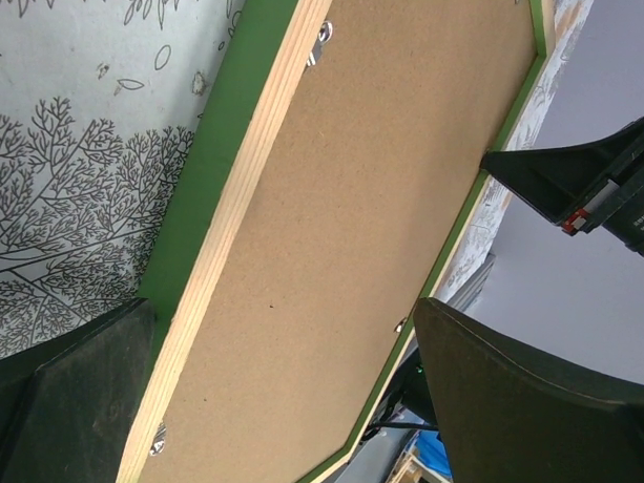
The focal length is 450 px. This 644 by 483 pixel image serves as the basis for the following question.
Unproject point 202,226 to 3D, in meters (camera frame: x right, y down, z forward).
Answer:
(-0.038, -0.005, 0.139)

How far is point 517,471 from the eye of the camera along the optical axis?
0.279 feet

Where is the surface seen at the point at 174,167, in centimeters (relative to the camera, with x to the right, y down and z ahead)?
(-4.8, -2.4, 14.4)

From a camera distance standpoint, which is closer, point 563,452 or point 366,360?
point 563,452

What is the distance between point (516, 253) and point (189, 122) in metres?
0.746

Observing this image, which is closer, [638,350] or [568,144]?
[568,144]

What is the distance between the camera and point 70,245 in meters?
0.125

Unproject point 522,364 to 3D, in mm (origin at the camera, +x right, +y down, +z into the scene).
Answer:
(38, 24, 89)

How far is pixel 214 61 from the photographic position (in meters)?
0.139

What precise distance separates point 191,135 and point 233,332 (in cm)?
8.6

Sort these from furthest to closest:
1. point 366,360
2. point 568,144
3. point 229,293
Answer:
point 568,144 → point 366,360 → point 229,293

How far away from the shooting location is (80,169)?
117 millimetres

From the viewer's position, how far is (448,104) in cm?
28.1

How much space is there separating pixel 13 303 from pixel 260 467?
21.5 centimetres

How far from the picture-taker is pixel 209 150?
0.141m

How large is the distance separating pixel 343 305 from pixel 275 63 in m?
0.177

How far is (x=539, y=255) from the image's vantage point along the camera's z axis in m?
0.763

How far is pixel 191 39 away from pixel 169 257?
0.067 m

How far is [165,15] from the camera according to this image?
119mm

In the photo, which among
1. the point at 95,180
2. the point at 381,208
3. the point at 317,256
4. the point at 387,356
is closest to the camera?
the point at 95,180

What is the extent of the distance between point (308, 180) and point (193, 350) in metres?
0.082

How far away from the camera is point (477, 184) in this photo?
1.370 feet

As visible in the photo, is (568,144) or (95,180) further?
(568,144)
